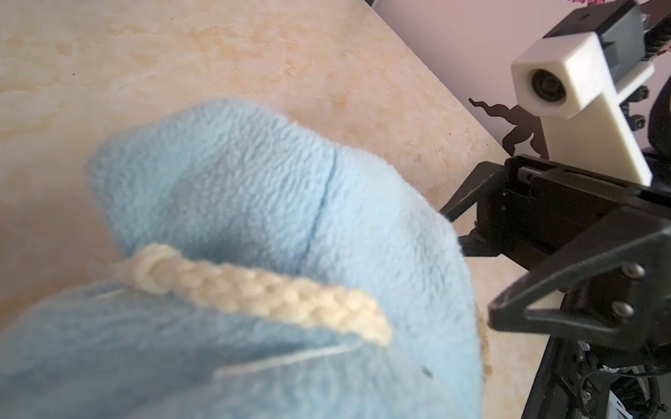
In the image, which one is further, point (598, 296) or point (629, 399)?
point (629, 399)

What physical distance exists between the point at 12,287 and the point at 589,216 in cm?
36.9

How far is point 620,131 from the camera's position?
145 mm

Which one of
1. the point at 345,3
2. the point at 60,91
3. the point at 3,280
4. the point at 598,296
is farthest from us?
the point at 345,3

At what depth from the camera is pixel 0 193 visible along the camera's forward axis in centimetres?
23.7

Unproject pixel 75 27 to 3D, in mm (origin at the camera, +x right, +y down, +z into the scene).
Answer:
(-300, -197, 339)

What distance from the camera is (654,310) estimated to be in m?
0.142

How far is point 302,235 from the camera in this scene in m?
0.072

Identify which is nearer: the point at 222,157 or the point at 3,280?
the point at 222,157

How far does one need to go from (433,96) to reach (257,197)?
63.1cm

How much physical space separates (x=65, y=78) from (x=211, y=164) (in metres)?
0.354

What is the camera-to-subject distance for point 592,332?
14.8 centimetres

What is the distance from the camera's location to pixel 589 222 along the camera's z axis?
0.162 metres

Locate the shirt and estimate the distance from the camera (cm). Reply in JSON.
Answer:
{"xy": [229, 216], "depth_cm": 7.2}

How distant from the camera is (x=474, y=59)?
0.669 meters

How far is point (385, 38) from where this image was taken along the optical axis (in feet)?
2.185

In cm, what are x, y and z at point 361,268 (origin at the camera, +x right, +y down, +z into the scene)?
(0.6, 1.3, 7.3)

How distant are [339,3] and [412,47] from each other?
0.703ft
